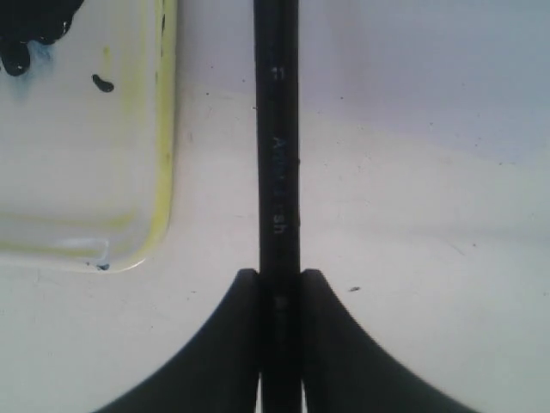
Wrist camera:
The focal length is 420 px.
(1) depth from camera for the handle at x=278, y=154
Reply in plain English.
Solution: Its depth is about 10.7 centimetres.
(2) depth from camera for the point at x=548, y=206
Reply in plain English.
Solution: Its depth is about 19.1 centimetres.
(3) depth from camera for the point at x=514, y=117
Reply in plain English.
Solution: Its depth is about 18.3 centimetres.
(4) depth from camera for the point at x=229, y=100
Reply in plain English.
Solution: Its depth is about 18.9 centimetres.
